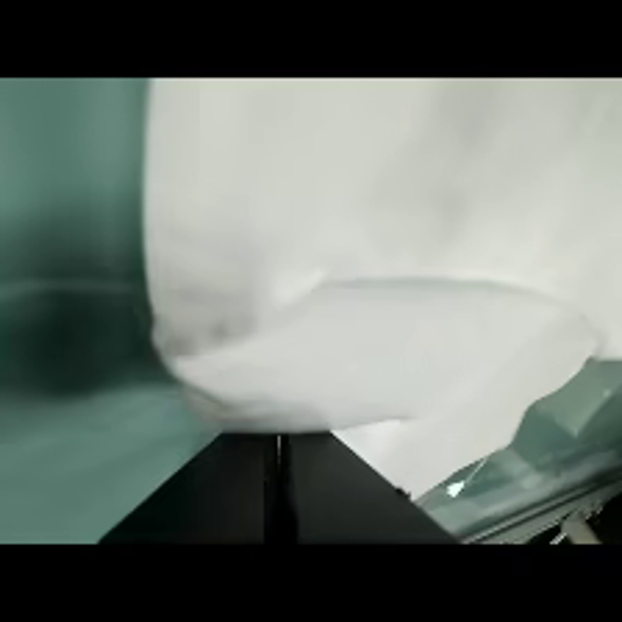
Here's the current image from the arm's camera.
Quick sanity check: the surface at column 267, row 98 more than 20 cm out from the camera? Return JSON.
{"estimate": false}
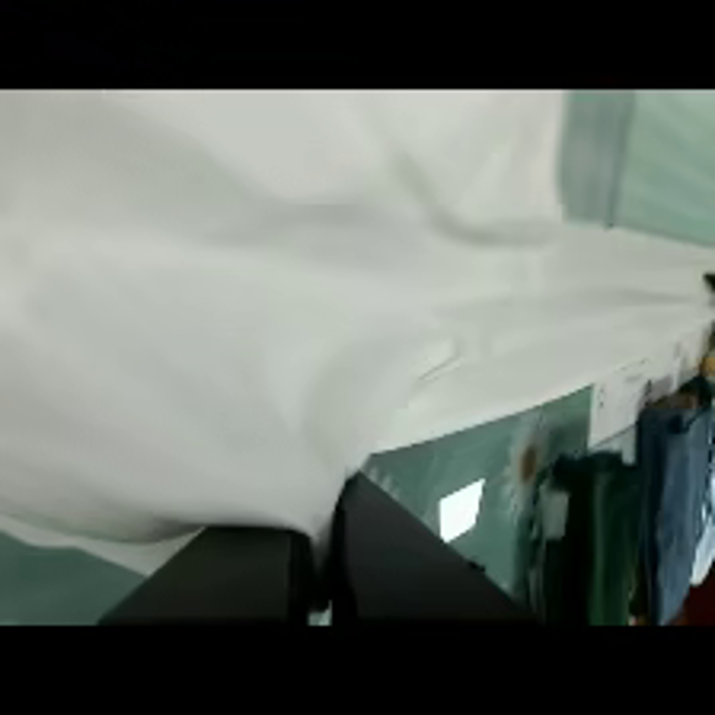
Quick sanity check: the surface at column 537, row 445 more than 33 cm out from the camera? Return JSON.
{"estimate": true}
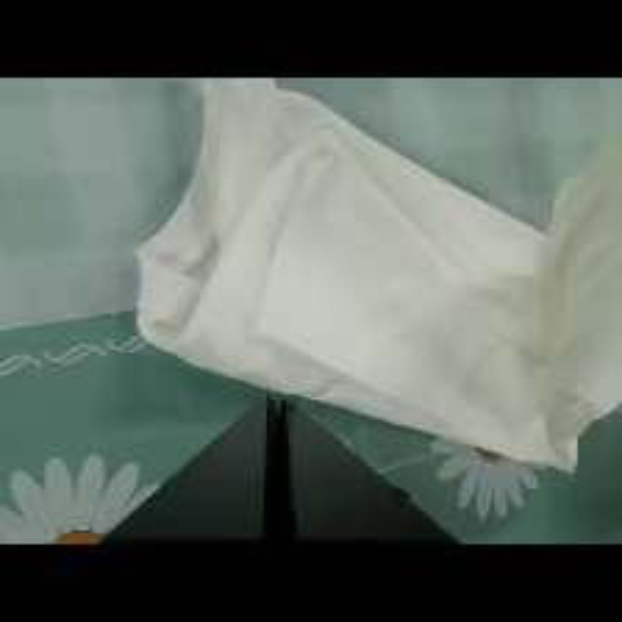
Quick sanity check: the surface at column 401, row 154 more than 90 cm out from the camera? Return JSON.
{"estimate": false}
